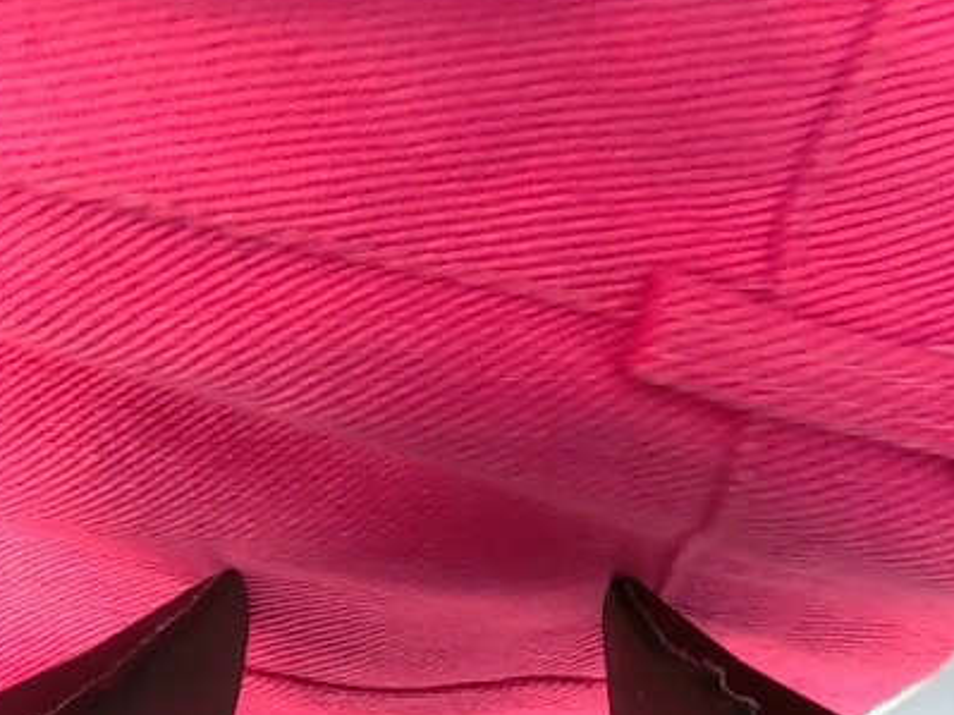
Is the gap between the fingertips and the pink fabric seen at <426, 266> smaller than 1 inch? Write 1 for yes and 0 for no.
0
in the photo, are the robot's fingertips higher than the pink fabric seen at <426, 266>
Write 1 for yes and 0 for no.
0
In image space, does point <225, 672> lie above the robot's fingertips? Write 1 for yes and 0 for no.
0
